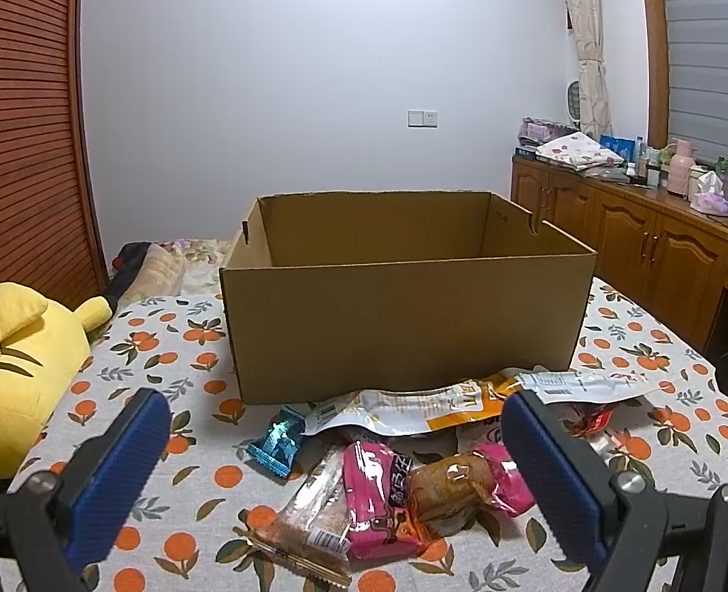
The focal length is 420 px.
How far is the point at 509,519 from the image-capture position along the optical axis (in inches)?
9.16

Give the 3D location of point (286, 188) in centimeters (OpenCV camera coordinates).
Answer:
(-41.7, -58.0, 217.7)

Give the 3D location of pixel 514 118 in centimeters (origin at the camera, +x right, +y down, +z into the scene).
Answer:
(91.2, -104.7, 223.0)

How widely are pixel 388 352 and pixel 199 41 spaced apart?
212.4 cm

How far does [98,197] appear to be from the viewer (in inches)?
77.02

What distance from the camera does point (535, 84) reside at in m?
2.158

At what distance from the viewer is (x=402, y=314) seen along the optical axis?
1.029 ft

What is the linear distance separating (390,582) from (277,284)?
8.20 inches

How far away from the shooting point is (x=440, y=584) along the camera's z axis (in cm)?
19.4

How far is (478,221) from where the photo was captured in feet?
1.770

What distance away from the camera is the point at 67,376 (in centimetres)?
53.2

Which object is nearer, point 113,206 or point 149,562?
point 149,562

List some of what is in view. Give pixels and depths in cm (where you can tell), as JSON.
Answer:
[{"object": "pink packet", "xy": [375, 504], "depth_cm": 22.3}, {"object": "clear-wrapped brown pastry", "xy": [454, 487]}, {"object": "yellow plush toy", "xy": [15, 368], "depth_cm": 42.3}, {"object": "cardboard box", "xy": [409, 327], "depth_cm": 32.1}, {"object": "small blue packet", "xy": [280, 439], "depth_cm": 27.9}]

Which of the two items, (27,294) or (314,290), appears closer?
(314,290)

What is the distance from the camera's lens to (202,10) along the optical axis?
5.450 feet

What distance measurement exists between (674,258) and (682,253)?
45 millimetres

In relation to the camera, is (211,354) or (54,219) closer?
(211,354)

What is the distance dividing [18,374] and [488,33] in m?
2.551
